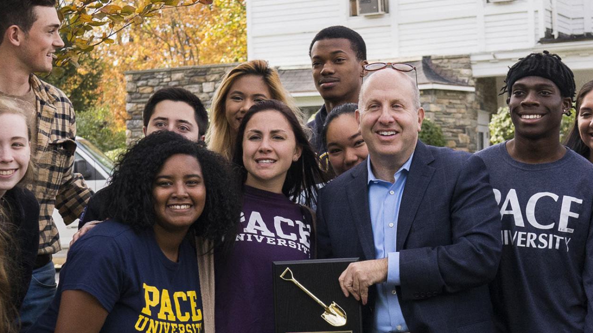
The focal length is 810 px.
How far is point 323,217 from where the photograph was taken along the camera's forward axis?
3932 mm

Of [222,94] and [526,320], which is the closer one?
[526,320]

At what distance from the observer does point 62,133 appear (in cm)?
453

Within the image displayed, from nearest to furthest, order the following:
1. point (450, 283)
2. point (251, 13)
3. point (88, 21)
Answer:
point (450, 283), point (88, 21), point (251, 13)

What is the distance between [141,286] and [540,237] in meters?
1.80

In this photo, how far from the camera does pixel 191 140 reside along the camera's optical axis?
393cm

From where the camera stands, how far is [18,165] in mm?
3713

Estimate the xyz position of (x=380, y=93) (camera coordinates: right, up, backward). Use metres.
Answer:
(0.39, 0.34, -3.79)

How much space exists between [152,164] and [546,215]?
5.89ft

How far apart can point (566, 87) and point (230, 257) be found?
1.82 metres

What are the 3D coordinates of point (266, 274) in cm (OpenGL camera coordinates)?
(-14, -50, -376)

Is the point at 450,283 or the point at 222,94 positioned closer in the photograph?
the point at 450,283

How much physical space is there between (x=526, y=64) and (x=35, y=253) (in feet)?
8.38

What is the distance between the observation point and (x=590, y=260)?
364 cm

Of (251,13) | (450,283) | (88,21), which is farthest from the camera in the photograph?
(251,13)

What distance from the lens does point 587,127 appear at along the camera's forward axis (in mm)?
5008

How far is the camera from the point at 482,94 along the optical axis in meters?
18.5

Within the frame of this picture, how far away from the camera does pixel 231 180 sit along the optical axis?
382 cm

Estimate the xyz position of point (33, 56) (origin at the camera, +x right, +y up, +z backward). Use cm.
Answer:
(-136, 57, -423)

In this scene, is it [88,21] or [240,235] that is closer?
[240,235]

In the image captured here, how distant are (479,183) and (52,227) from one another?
2.36m

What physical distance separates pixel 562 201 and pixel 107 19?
2855 mm

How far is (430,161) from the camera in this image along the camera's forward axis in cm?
375
